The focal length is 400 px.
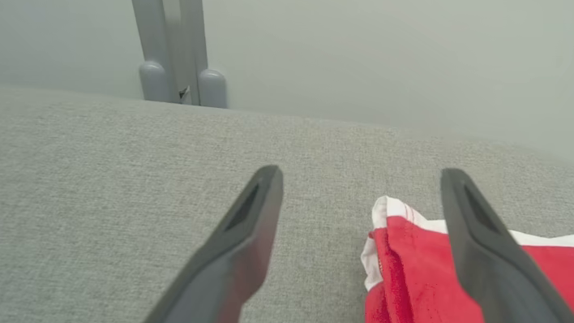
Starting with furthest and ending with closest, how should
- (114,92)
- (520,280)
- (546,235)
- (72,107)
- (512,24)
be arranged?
1. (114,92)
2. (512,24)
3. (72,107)
4. (546,235)
5. (520,280)

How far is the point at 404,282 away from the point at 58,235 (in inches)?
7.47

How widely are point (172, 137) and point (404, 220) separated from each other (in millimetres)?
191

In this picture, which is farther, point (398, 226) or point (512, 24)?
point (512, 24)

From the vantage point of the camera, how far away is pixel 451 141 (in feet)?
1.140

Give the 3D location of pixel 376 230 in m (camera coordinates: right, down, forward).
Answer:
(0.047, 0.036, 0.206)

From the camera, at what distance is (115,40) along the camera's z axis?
0.620 metres

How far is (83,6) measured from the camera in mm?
588

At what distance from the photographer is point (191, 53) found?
622 millimetres

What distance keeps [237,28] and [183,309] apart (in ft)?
1.838

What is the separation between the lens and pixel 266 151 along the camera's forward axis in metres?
0.312

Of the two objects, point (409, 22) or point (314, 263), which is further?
point (409, 22)

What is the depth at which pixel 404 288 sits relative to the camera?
0.180m

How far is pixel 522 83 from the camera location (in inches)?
23.73

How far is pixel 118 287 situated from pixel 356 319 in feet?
0.406

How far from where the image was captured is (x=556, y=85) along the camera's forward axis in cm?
60.0

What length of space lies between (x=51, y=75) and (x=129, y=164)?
1.577 feet

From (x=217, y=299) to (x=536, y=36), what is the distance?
644mm

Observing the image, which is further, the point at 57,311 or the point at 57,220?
the point at 57,220

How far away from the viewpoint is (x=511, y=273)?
0.071 meters

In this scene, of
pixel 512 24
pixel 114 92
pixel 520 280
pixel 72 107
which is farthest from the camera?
pixel 114 92

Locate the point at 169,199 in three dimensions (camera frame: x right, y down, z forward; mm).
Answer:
(-72, 24, 266)

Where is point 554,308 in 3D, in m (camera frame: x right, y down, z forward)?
(0.045, 0.025, 0.062)
